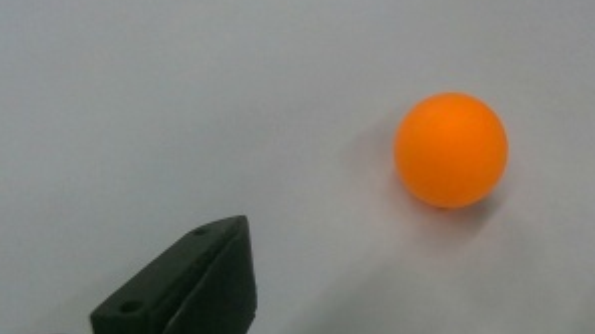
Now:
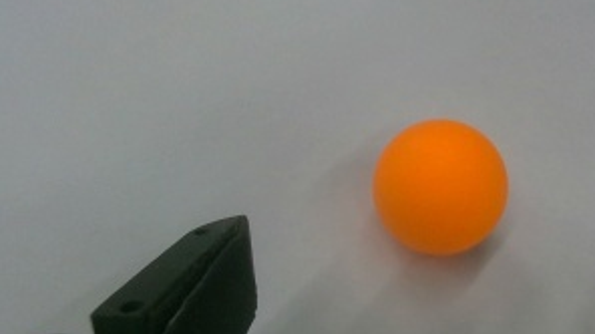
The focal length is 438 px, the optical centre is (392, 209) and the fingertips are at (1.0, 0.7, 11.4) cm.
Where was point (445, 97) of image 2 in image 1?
[453, 83]
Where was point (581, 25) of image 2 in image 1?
[578, 23]
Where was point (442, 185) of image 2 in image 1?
[453, 147]
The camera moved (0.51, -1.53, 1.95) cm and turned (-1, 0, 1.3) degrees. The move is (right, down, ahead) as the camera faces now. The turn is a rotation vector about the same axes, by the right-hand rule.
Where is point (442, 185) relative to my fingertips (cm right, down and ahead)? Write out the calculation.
Same point in image 1: (453, 147)
Lens distortion: small
With the camera's turn undone = (453, 147) rotated by (1, 0, -1.3) degrees = (452, 138)
Disparity in y = 138 - 185 = -47 px
Pixels from centre = 138 - 209 = -71 px
Depth = (focal length · move down - pixels from centre · move ahead) / disparity = (438 · (-1.53) - (-71) · 1.95) / (-47) = (-670.14 - (-138.45)) / (-47) = -531.69 / (-47) = 11.3 cm
Right of the camera = (x - centre x) · depth / focal length = (442 - 392) · 11.3 / 438 = 1.3 cm
Down from the camera = (y - centre y) · depth / focal length = (185 - 209) · 11.3 / 438 = -0.6 cm
From the fingertips = (right, down, depth) - fingertips = (1.3, -0.6, 11.3) - (1.0, 0.7, 11.4) = (0.3, -1.3, -0.1) cm
Between the fingers? maybe
